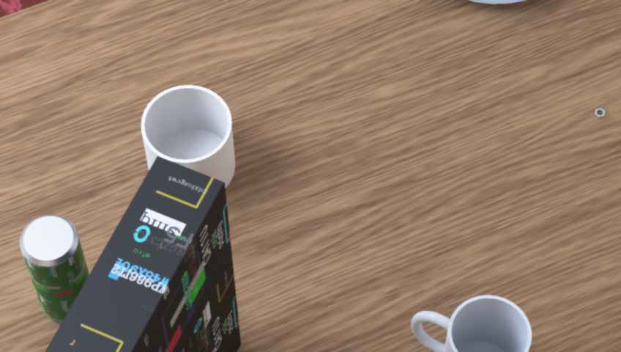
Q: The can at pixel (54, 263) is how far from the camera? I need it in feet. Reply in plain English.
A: Depth: 4.6 ft.
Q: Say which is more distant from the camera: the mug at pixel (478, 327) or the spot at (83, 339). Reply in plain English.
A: The mug at pixel (478, 327), by depth.
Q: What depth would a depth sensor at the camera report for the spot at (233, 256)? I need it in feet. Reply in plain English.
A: 5.1 ft from the camera.
